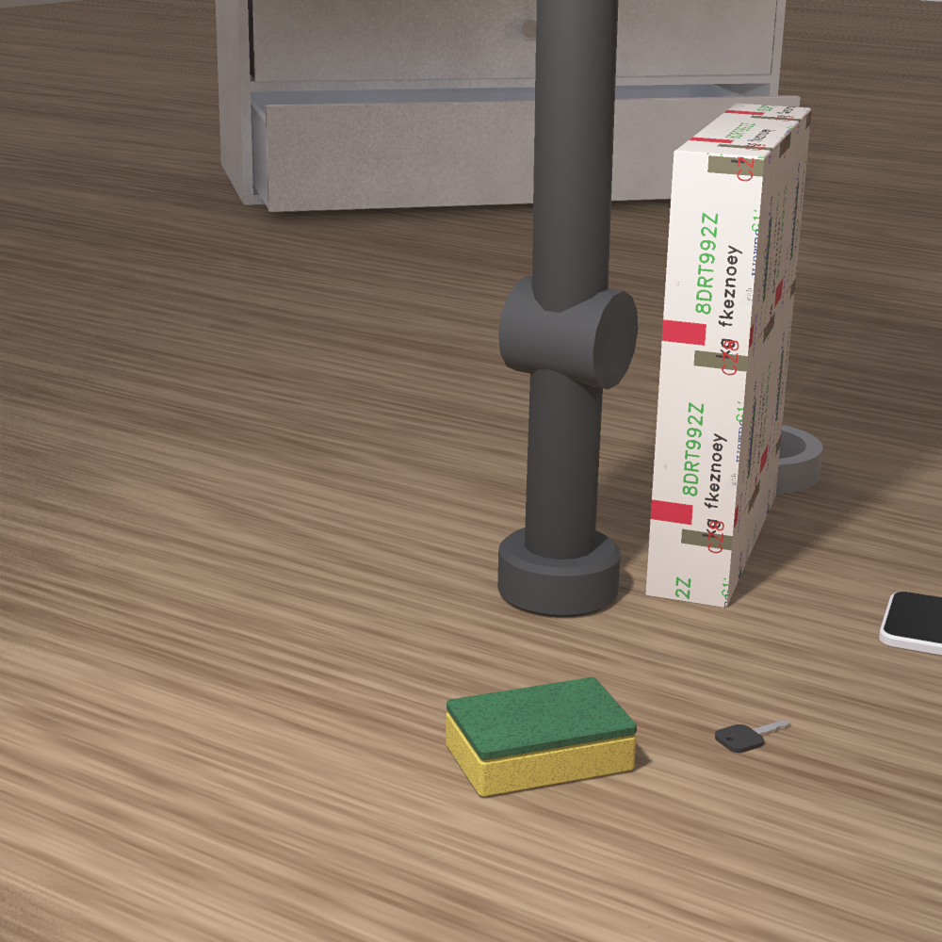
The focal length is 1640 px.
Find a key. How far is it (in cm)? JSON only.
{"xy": [746, 736], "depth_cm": 90.8}
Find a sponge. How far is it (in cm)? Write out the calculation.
Location: (540, 736)
Edge pixels: (450, 750), (634, 721)
Apparent size = √((634 - 450)² + (750 - 721)²) = 186 px
True size ≈ 9.9 cm
Depth = focal length × true size / apparent size = 1640 × 9.9 / 186 = 87.3 cm
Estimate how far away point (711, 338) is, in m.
1.007
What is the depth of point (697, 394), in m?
1.022
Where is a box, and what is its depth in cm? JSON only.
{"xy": [724, 347], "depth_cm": 100.6}
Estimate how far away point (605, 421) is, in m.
1.405
